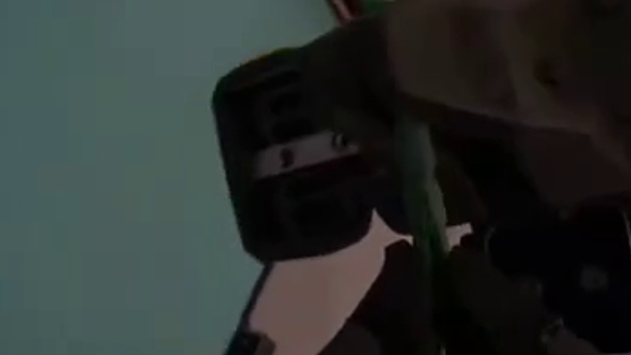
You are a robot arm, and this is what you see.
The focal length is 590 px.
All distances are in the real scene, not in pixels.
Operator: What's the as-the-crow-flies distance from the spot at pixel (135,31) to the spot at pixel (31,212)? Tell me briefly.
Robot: Estimated: 18.9 centimeters.
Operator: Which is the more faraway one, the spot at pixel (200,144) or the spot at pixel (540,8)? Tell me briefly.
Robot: The spot at pixel (200,144), I'd say.
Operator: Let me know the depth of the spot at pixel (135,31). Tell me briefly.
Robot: Depth: 57.5 centimeters.
